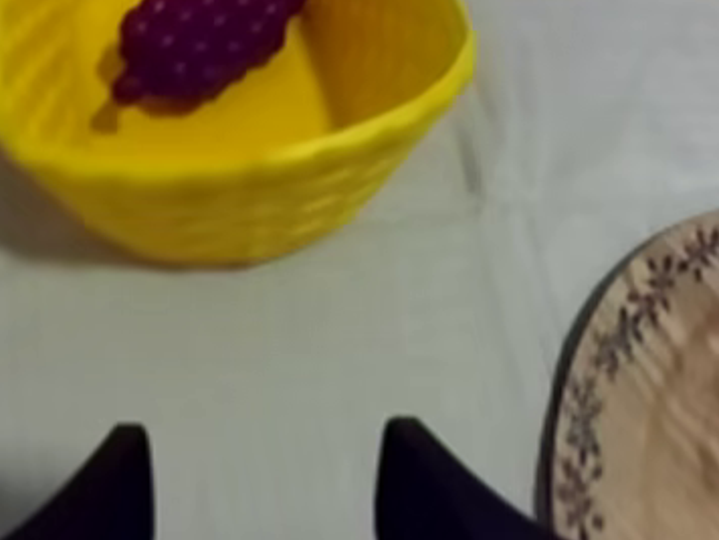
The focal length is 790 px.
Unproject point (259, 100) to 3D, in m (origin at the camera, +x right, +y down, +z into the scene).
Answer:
(-0.053, -0.091, 0.412)

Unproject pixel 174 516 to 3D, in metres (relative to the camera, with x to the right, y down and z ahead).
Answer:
(-0.078, 0.107, 0.318)

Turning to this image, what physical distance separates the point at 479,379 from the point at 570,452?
56 millimetres

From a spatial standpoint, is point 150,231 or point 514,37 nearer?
point 150,231

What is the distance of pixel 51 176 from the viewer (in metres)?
0.271

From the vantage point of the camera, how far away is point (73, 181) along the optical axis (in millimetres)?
266

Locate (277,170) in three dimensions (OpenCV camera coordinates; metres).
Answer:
(-0.028, -0.035, 0.272)

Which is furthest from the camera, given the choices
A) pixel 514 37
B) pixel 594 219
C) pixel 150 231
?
pixel 514 37

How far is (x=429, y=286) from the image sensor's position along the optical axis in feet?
1.260

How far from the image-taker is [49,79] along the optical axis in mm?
369

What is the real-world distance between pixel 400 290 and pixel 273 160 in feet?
0.437

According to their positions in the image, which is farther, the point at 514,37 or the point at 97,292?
the point at 514,37

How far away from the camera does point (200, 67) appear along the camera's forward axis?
1.212ft

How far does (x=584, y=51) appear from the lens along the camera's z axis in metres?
0.469

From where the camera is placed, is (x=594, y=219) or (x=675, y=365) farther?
(x=594, y=219)

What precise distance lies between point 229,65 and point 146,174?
0.134m

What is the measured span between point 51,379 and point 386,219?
182mm

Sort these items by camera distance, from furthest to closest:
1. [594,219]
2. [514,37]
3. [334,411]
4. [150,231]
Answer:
[514,37] → [594,219] → [334,411] → [150,231]

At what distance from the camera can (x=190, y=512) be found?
32.1 cm

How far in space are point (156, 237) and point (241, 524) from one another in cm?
12.9

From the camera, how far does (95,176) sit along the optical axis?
0.261 meters

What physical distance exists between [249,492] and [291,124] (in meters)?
0.192

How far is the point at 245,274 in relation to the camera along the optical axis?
0.372 meters
